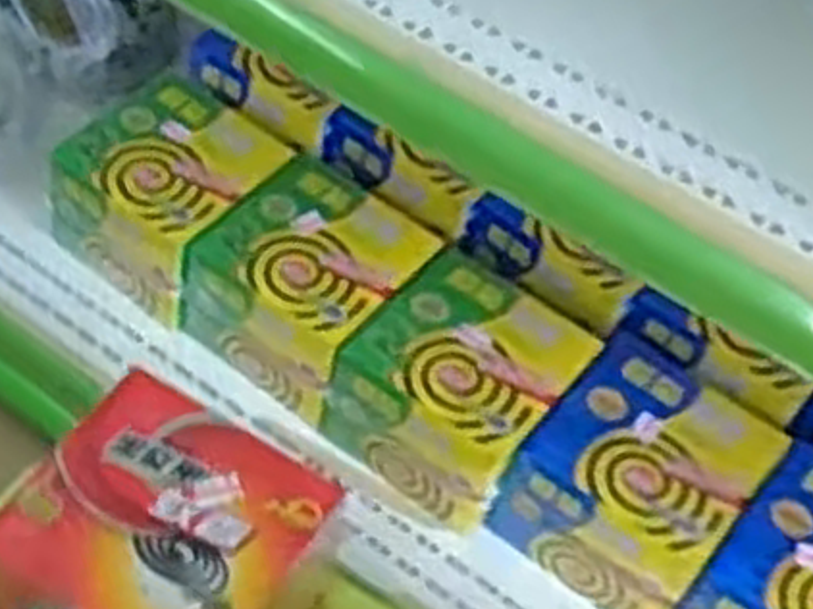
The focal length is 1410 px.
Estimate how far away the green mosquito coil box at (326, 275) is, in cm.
105.7
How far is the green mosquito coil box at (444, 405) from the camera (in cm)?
101.2
